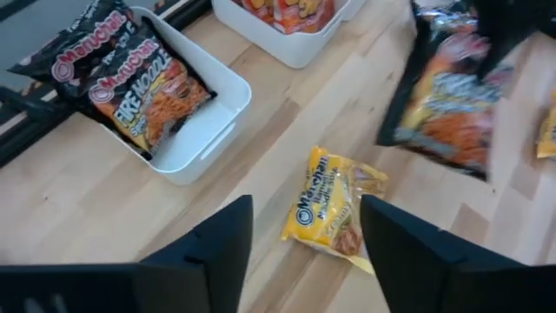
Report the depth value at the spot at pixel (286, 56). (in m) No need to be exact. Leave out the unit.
0.42
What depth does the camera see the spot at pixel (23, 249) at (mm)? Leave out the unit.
301
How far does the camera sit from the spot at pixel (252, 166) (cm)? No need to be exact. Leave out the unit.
38
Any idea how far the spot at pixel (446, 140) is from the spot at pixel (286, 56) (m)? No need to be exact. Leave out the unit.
0.26
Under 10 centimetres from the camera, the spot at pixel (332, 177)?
no
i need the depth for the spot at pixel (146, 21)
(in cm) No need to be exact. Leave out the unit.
34
